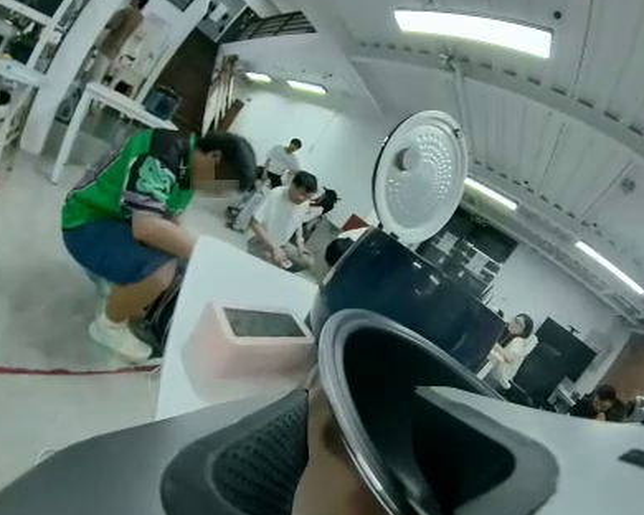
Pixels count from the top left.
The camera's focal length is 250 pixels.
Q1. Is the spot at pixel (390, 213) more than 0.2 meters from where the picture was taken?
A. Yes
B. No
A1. A

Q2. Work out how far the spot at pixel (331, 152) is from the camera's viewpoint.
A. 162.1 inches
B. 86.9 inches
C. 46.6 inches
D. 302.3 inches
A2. A

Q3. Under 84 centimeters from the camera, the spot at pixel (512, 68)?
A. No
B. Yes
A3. A

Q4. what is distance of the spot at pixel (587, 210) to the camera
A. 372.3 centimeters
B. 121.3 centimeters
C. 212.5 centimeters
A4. C

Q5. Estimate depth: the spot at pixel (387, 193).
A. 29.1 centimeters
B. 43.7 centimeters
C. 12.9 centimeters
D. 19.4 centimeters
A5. B

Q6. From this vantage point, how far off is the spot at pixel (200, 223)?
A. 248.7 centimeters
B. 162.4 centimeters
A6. A

